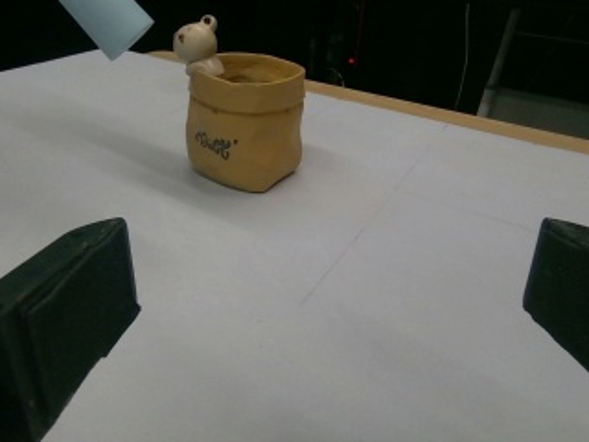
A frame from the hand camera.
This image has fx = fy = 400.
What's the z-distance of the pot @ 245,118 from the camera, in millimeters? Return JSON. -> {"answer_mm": 249}
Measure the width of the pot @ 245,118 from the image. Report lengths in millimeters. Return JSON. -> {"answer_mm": 76}
